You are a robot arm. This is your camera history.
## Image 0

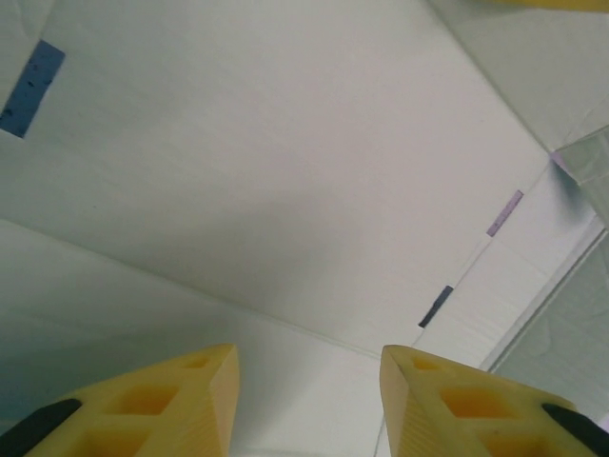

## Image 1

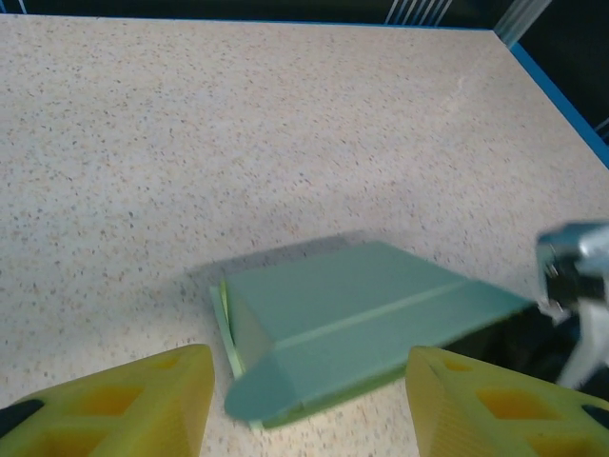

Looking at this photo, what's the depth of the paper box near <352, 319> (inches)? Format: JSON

{"estimate_in": 8.2}

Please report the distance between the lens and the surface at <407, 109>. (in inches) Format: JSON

{"estimate_in": 19.6}

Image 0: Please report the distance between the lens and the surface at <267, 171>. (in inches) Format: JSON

{"estimate_in": 3.7}

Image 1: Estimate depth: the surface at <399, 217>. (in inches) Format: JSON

{"estimate_in": 15.8}

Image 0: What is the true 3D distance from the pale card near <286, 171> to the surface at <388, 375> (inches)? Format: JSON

{"estimate_in": 2.2}

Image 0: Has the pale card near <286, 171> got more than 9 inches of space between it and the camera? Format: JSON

{"estimate": false}

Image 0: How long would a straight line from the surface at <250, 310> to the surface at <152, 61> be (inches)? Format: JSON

{"estimate_in": 2.6}

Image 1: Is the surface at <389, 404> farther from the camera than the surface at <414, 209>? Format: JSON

{"estimate": false}

